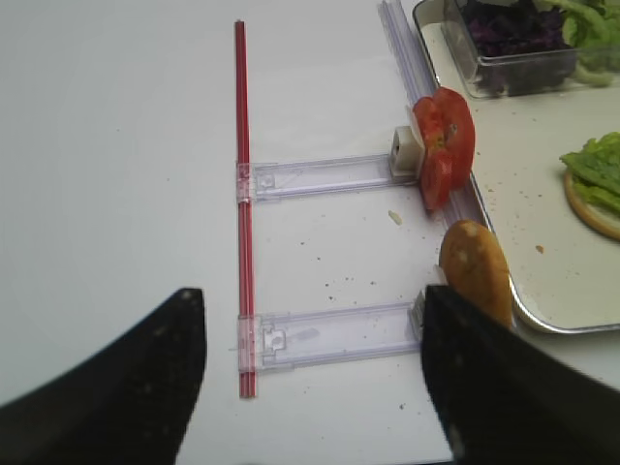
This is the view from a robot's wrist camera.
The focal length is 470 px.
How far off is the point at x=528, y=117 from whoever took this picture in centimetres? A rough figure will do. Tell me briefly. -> Its depth is about 44 cm.
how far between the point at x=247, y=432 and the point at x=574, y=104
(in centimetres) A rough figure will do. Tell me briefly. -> 40 cm or so.
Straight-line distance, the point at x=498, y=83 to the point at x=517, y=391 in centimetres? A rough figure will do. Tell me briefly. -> About 42 cm.
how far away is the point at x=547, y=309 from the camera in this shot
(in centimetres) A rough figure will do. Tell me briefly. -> Roughly 34 cm.
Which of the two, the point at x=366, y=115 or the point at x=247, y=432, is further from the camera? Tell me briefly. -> The point at x=366, y=115 sits farther back.
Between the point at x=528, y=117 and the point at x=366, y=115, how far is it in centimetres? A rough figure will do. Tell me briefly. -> That's roughly 15 cm.
